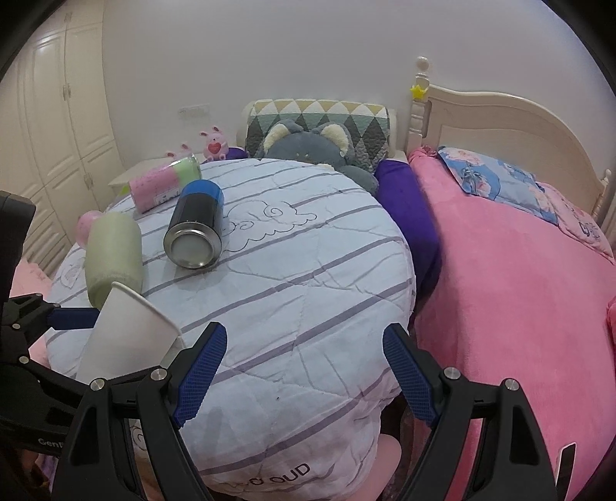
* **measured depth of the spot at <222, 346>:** 108 mm
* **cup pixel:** <127, 335>
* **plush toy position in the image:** <308, 150>
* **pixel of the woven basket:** woven basket not visible
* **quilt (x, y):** <308, 270>
